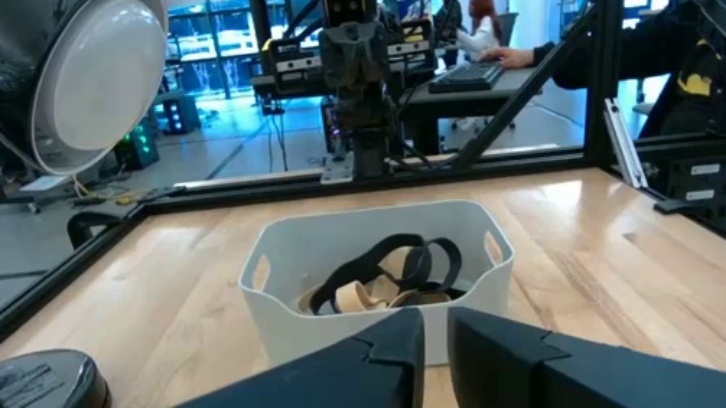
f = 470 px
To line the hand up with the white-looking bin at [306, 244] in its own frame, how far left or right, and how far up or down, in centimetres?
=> It's 8.5 cm left and 9.5 cm down in the gripper's frame.
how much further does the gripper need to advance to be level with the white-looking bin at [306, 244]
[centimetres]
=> Around 31.2 cm forward.
